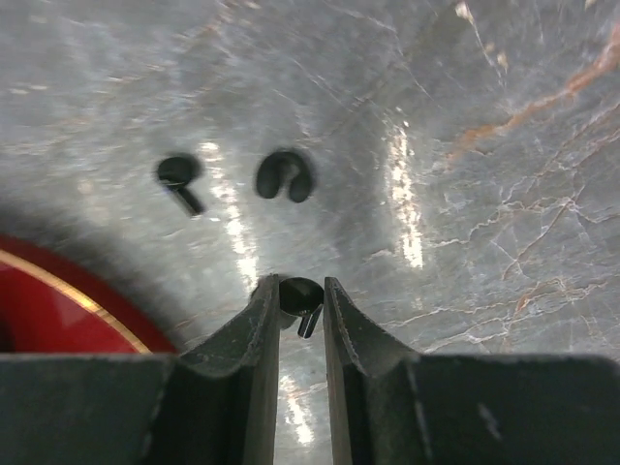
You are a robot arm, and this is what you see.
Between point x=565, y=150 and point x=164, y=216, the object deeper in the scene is point x=164, y=216.
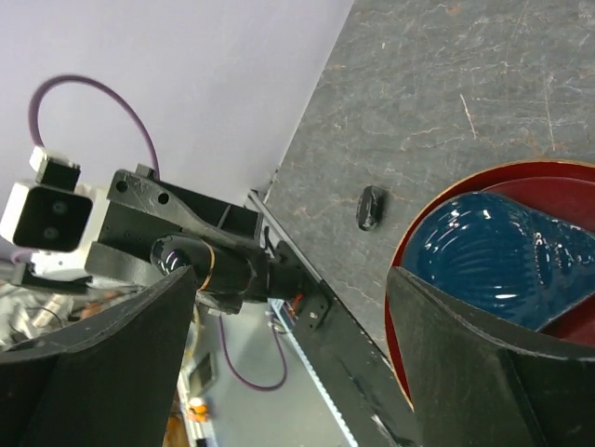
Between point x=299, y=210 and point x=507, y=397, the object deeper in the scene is point x=299, y=210.
